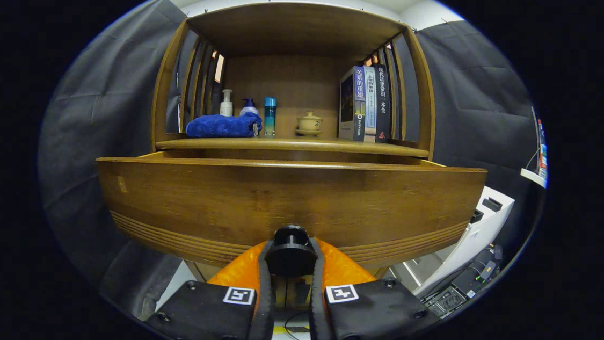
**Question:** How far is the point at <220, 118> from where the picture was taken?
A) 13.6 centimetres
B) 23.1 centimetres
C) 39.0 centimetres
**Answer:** C)

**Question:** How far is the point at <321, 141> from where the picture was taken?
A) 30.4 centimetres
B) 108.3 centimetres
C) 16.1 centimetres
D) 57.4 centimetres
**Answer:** A)

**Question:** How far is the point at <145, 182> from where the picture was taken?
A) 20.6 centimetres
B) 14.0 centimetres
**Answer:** B)

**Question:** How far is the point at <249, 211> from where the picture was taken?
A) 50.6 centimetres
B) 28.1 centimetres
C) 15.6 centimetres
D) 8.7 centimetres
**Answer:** C)

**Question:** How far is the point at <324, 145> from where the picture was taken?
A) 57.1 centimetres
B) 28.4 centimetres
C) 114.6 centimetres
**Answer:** B)

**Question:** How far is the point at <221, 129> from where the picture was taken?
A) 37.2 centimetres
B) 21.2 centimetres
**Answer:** A)

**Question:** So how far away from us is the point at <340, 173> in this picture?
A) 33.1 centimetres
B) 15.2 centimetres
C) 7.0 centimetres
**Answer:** B)

